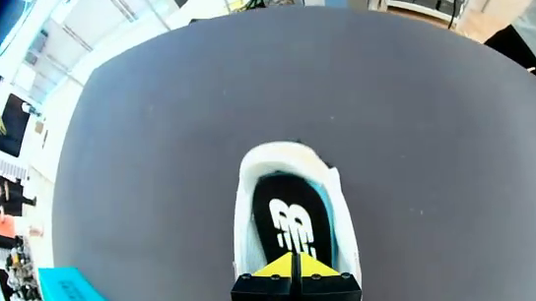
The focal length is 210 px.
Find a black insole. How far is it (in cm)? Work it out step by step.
Pixel: (289, 208)
Endpoints: (254, 220), (328, 220)
Size in the image = 328 - 254 = 74 px
Actual size: about 5.4 cm
Depth = focal length * actual size / size in the image = 210 * 5.4 / 74 = 15.3 cm
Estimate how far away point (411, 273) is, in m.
0.195
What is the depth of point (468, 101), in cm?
22.9
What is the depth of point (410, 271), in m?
0.195
